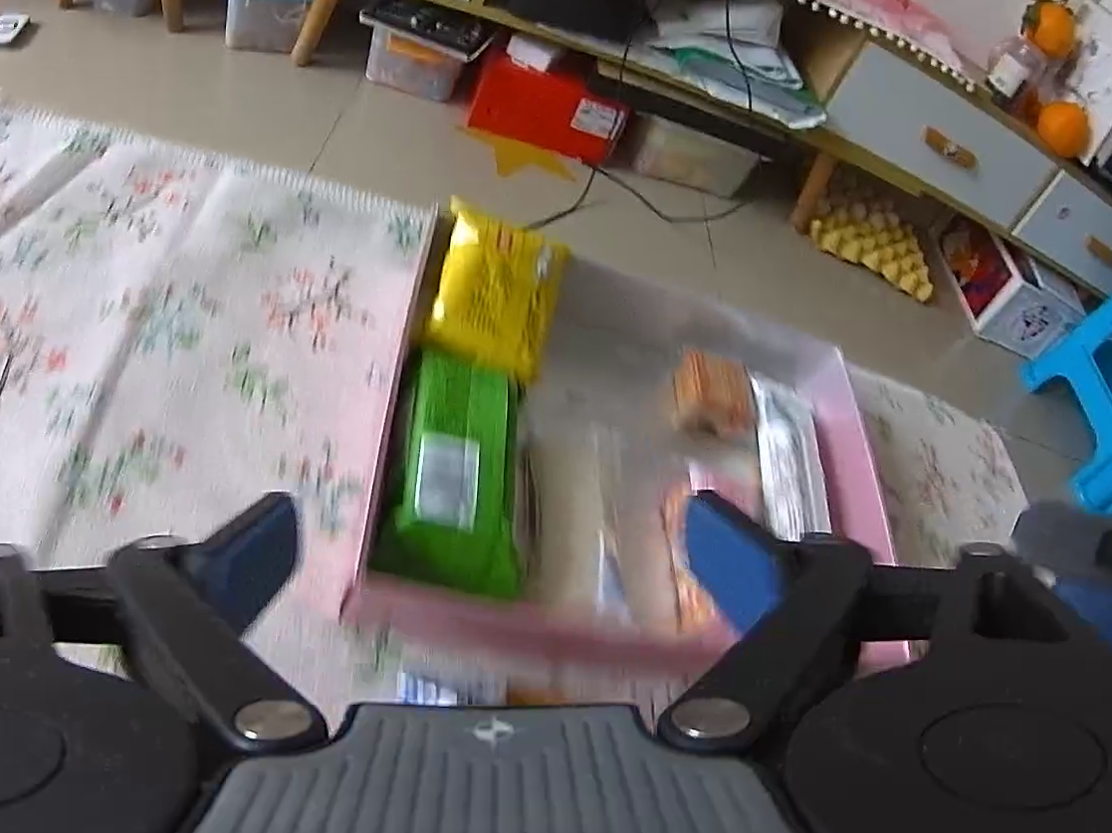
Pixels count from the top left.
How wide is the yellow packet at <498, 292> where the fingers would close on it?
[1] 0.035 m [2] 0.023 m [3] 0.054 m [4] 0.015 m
[3] 0.054 m

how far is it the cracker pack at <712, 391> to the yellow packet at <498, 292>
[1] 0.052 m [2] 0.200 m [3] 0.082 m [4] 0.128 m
[4] 0.128 m

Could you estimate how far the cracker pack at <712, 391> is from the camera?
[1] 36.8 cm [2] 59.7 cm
[1] 36.8 cm

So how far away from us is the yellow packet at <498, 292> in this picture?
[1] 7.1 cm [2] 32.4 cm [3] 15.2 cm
[2] 32.4 cm

